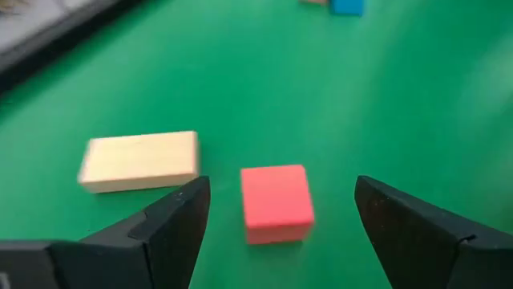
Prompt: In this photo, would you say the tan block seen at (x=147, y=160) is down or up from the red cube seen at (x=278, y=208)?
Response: up

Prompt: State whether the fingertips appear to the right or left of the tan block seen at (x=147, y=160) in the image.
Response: right

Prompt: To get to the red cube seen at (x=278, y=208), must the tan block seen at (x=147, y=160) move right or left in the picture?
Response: right

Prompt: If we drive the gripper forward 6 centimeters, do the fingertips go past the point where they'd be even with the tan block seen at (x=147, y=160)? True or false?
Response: True

